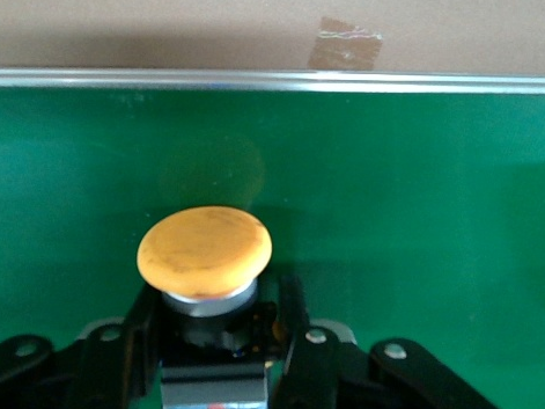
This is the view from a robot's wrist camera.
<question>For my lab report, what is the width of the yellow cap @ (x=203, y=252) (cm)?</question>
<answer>4.0 centimetres</answer>
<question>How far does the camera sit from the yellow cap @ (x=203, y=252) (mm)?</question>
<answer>134 millimetres</answer>
